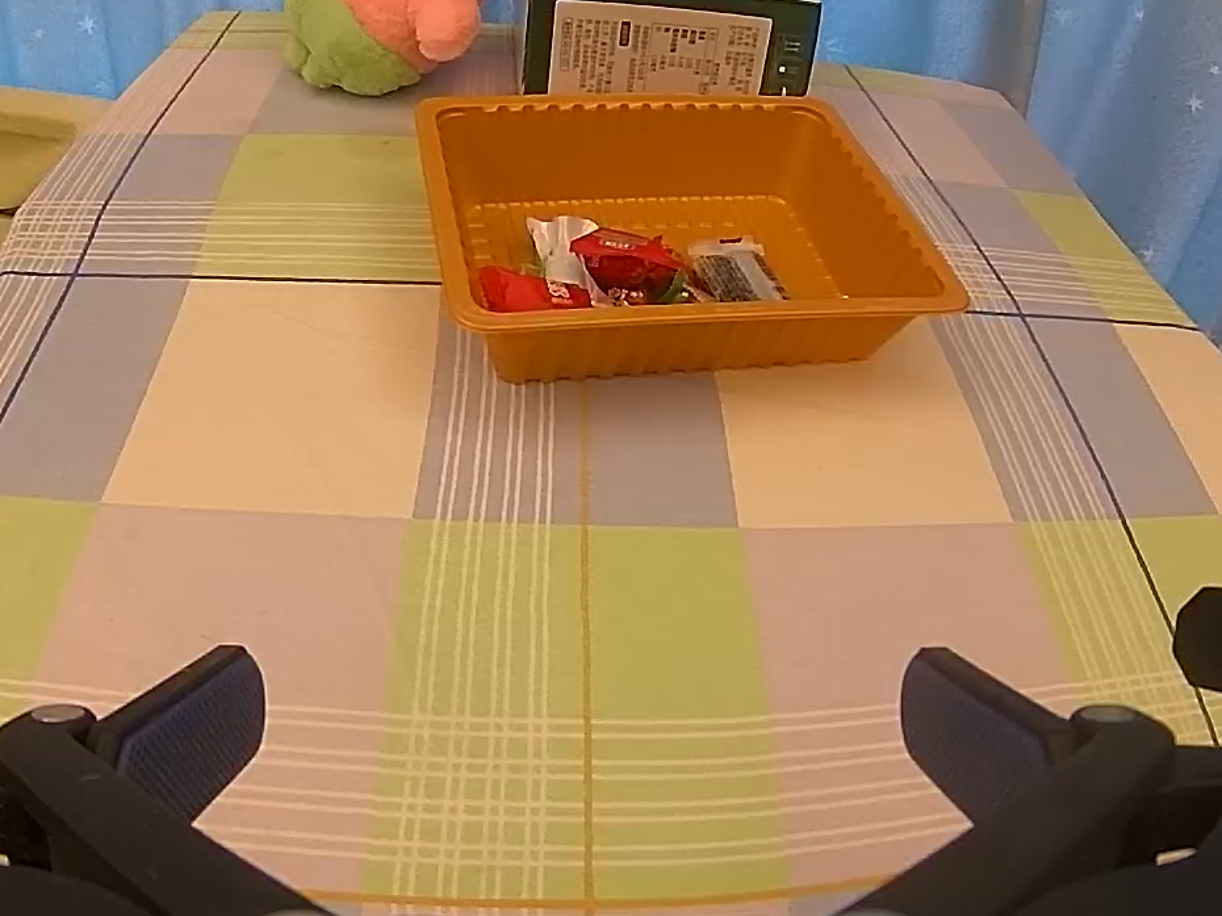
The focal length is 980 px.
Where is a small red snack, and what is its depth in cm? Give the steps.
Pixel: (620, 259)
Endpoints: (571, 249), (677, 274)
Size in the image = sqrt((677 - 571)^2 + (274 - 249)^2) = 109 px
Physical size: about 6.0 cm
Distance from the camera = focal length * physical size / size in the image = 980 * 6.0 / 109 = 53.9 cm
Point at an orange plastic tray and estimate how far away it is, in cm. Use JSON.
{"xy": [774, 170], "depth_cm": 63.7}
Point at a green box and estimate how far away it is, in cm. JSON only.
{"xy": [715, 16], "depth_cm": 63.4}
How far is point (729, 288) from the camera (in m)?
0.545
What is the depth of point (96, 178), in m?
0.603
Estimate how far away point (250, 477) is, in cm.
43.5
